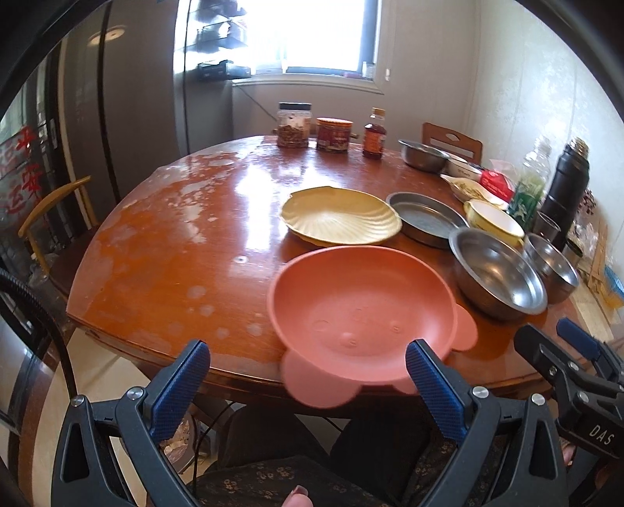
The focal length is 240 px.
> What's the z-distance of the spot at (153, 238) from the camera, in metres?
0.257
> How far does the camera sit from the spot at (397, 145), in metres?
1.319
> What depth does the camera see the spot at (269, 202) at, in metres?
0.343
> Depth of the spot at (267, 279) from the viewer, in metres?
0.223
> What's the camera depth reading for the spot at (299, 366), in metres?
0.131
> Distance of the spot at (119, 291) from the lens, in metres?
0.188
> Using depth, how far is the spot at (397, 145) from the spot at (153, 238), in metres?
1.528
